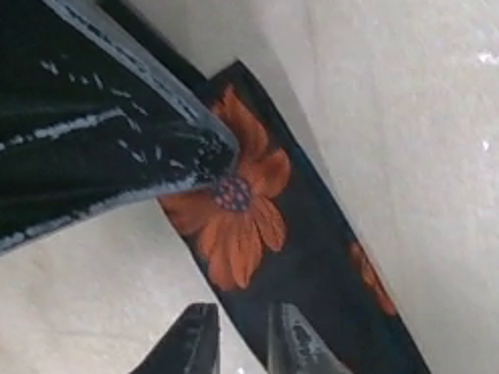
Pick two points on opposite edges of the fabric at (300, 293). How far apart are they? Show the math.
Real span ≈ 3.6 cm
Edge pixels: (241, 331), (364, 254)
Span in pixels = √((364 - 241)² + (331 - 254)²) = 145 px
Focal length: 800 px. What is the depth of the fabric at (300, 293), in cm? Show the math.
Distance = focal length × real span / span in pixels = 800 × 3.6 / 145 = 19.9 cm
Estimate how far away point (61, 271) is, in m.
0.227
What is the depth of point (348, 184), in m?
0.203
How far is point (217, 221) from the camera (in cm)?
19.2
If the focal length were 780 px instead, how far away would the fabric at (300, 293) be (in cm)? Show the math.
Distance = focal length × real span / span in pixels = 780 × 3.6 / 145 = 19.4 cm
